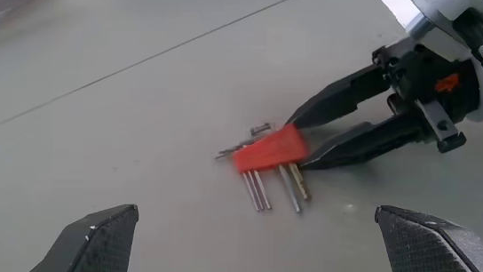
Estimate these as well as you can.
### The orange block, length end to end in centimetres? Round it. Answer in JSON.
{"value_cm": 5}

### What's the distance to the orange block from the camera position in centimetres? Round it. Answer in JSON.
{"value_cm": 24}

